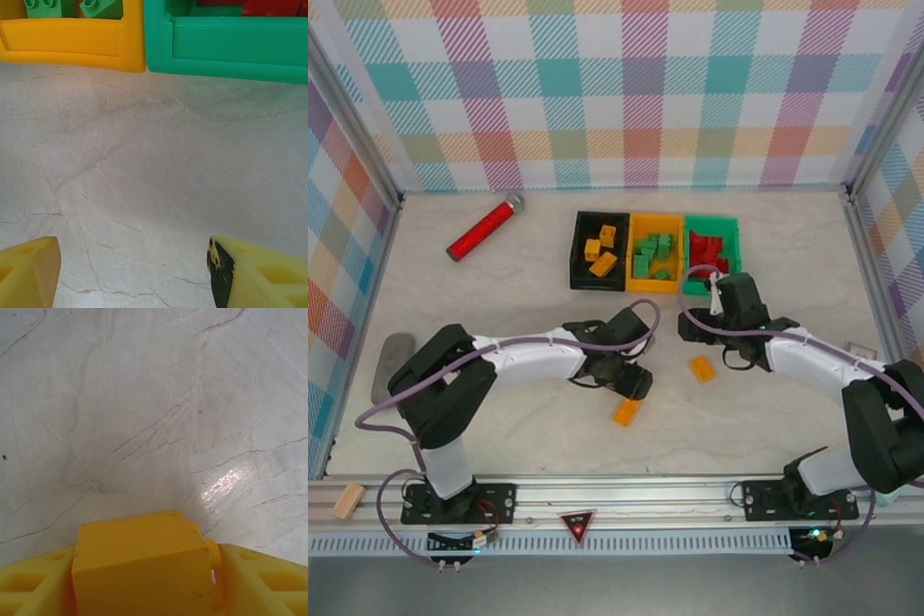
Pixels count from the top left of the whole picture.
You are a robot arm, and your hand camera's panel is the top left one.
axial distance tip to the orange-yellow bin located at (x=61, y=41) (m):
0.106
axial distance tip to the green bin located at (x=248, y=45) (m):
0.063
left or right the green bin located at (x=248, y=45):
right
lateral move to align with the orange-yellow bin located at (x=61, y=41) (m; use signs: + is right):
-0.045
